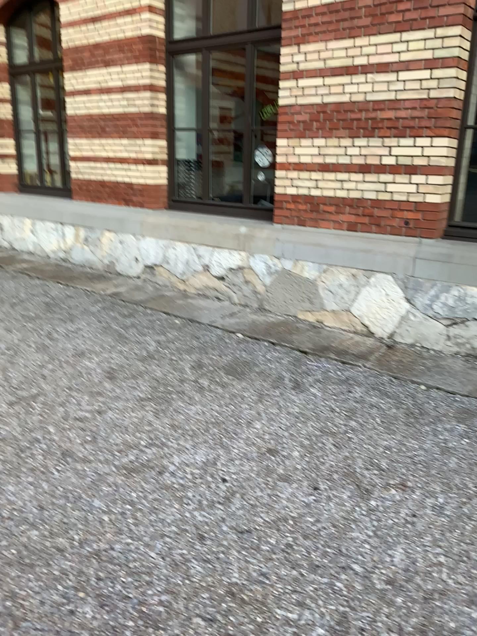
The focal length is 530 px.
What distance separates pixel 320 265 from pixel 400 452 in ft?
7.39

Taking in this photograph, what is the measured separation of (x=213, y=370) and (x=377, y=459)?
4.74ft

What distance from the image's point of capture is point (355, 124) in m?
4.40

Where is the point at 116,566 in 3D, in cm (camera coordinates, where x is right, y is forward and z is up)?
(-47, 204, -99)

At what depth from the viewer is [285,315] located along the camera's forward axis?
494 cm

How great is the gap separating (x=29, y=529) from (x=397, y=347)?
303cm

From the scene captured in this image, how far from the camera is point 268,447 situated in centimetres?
286

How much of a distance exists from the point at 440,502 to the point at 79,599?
1627mm

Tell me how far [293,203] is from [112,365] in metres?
2.28

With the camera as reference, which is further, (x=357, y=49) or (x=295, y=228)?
(x=295, y=228)

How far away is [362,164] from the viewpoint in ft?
14.6

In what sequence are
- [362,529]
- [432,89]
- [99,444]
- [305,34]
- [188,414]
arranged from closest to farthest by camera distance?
[362,529], [99,444], [188,414], [432,89], [305,34]

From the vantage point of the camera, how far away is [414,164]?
4.18 metres

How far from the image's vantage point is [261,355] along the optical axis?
4133 millimetres

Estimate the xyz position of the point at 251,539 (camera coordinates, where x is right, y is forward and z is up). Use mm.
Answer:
(56, 2201, -953)

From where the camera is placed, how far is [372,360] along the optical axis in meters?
4.04

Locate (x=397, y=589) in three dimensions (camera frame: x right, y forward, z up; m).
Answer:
(0.60, 1.98, -1.04)

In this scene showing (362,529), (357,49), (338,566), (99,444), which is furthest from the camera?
(357,49)

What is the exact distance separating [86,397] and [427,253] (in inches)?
109

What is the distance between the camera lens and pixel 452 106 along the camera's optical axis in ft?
12.9

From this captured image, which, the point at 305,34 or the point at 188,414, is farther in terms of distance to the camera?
the point at 305,34

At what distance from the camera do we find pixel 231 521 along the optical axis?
7.53 feet
